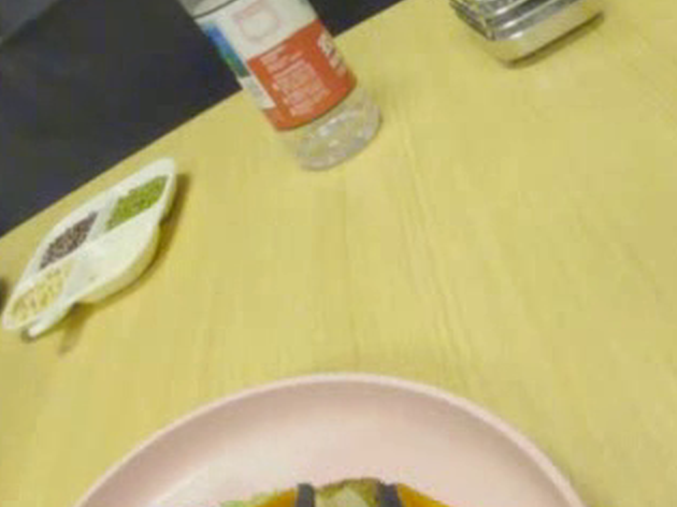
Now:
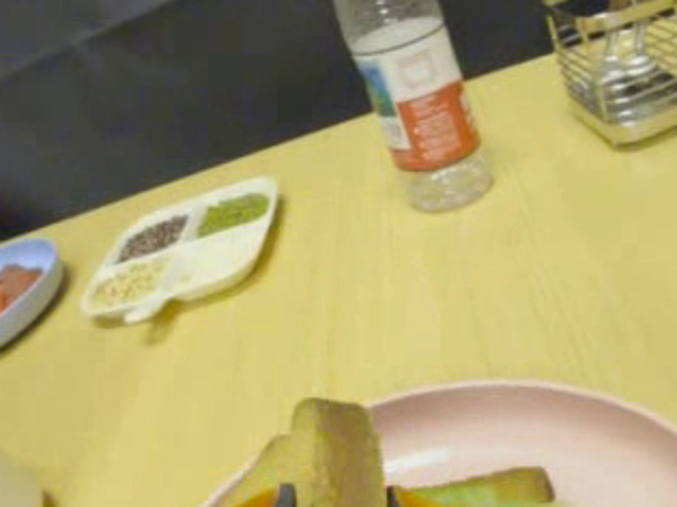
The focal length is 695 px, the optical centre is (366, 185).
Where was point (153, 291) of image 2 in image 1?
[61, 296]
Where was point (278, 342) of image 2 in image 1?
[171, 334]
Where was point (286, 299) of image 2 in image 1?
[180, 286]
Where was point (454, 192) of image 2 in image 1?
[339, 143]
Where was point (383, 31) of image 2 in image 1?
out of view
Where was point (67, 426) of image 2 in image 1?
out of view
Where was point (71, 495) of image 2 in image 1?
out of view
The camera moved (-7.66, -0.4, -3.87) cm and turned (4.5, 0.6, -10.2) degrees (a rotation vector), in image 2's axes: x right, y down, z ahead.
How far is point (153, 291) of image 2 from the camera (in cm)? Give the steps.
In image 1: (61, 296)
Lens distortion: too large to triangulate
Depth ~ 47.5 cm
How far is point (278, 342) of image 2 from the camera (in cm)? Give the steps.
In image 1: (171, 334)
Lens distortion: too large to triangulate
Depth ~ 38.9 cm
